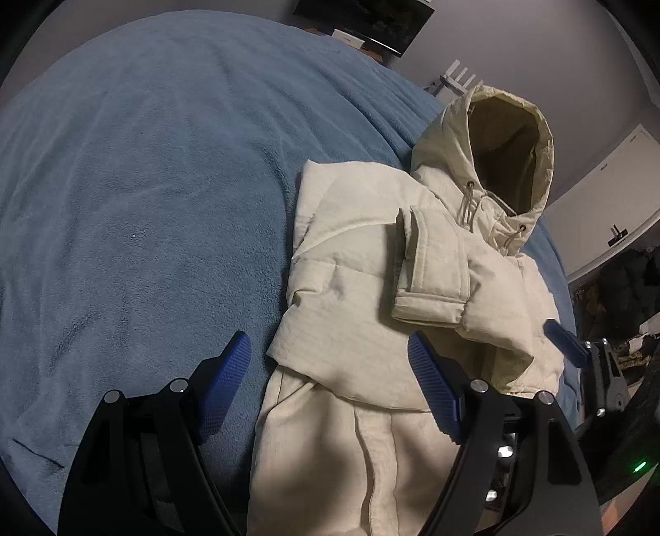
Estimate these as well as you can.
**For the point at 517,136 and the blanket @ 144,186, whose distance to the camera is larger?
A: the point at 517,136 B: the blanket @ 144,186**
A

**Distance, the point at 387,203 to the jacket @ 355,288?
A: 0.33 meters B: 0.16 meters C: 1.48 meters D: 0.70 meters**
B

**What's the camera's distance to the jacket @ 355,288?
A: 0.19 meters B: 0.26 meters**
A

